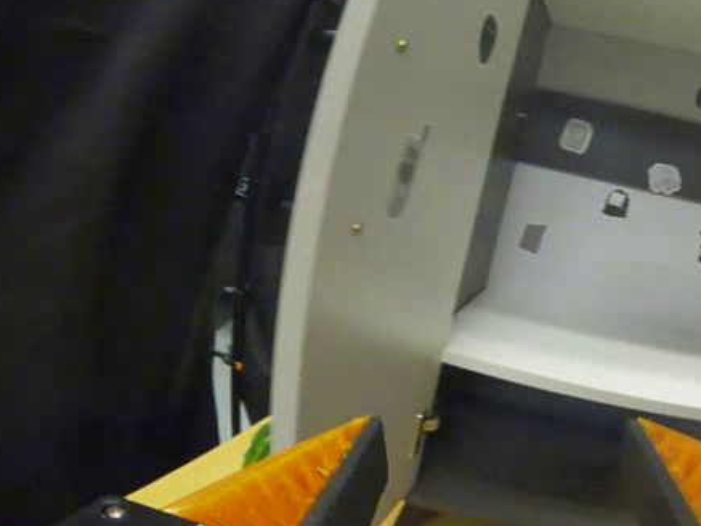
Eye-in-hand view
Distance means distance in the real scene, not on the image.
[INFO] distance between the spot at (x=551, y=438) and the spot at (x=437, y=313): 33.4 cm
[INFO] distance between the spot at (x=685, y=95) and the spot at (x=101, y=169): 77.2 cm
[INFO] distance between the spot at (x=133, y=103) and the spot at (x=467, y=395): 62.8 cm
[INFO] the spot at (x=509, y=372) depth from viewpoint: 41.4 cm
